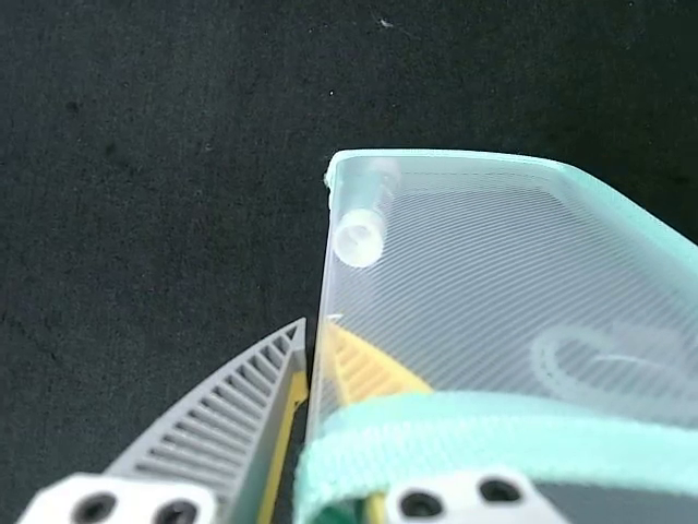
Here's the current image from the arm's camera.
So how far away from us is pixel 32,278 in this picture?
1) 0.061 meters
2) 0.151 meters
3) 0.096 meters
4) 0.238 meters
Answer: 4) 0.238 meters
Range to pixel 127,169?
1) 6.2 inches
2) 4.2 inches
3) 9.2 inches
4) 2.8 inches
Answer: 3) 9.2 inches
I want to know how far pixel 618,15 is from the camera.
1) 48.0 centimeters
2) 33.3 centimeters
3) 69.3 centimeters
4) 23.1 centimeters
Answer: 4) 23.1 centimeters
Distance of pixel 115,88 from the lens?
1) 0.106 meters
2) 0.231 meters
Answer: 2) 0.231 meters
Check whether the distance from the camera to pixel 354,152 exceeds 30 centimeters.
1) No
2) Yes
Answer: 1) No
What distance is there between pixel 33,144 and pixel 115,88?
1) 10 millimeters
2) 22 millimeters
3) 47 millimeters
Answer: 3) 47 millimeters
